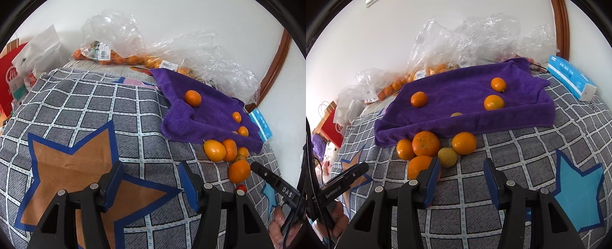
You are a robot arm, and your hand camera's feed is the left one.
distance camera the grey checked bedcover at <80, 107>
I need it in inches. I'd estimate 6.1 in.
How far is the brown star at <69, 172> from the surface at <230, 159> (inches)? Close to 9.3 in.
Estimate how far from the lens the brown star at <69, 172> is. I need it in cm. That's 9.4 cm.
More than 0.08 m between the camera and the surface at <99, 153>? Yes.
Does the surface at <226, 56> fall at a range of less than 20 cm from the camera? No.
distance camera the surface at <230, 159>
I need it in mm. 168 mm.
